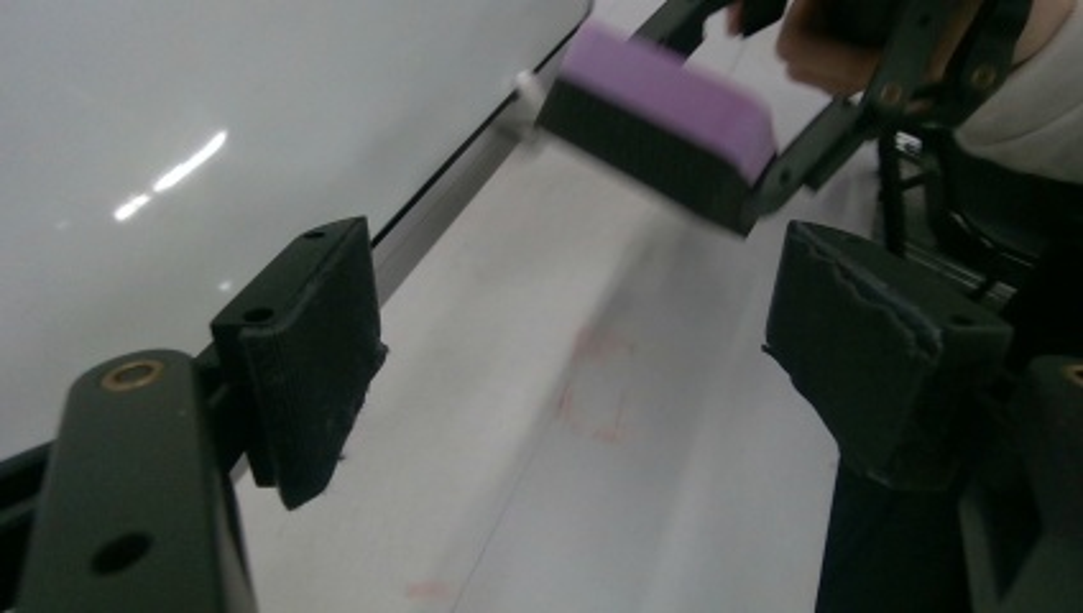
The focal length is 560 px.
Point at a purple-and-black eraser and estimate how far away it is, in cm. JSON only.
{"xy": [662, 121], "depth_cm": 14.1}
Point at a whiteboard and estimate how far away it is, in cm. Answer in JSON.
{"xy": [220, 123], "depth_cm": 16.4}
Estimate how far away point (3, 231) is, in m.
0.13
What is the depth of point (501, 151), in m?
0.29
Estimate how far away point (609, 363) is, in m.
0.23
